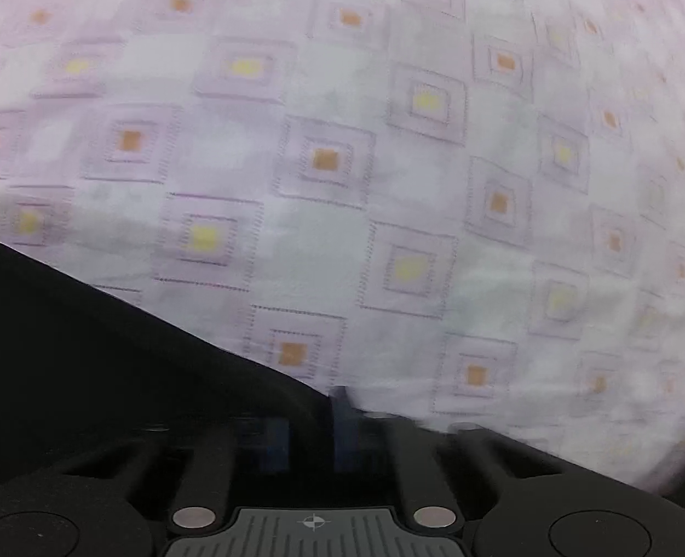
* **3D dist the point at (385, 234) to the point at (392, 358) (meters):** 0.05
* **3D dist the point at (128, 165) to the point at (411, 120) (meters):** 0.11
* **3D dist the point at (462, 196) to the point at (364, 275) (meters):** 0.05
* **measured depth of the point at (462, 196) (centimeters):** 15
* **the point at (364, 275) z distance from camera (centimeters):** 14
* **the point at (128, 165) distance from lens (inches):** 5
